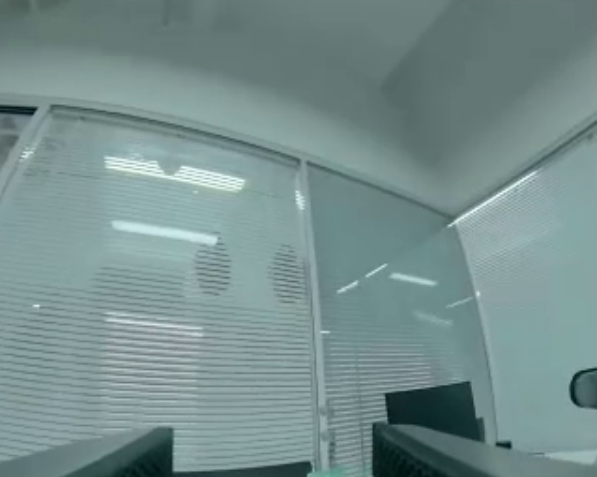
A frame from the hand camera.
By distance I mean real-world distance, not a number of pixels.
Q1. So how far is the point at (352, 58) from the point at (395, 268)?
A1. 2.10m

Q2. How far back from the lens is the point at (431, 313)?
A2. 1.51m

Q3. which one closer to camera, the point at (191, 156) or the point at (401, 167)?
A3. The point at (191, 156)

